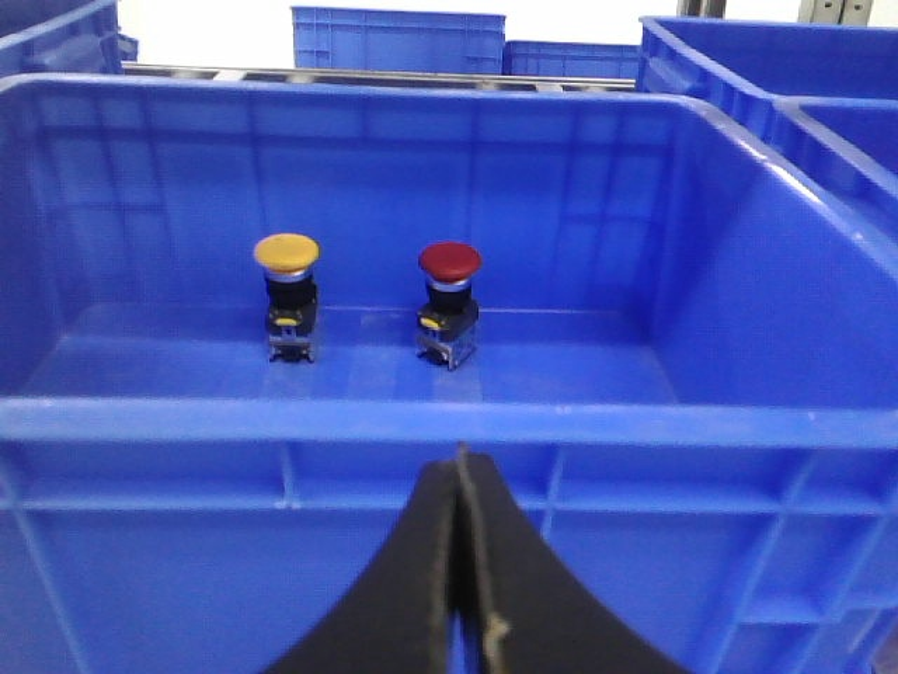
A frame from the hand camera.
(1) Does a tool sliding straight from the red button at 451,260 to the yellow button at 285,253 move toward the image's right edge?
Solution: no
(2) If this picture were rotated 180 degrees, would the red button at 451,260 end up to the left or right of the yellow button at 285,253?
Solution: left
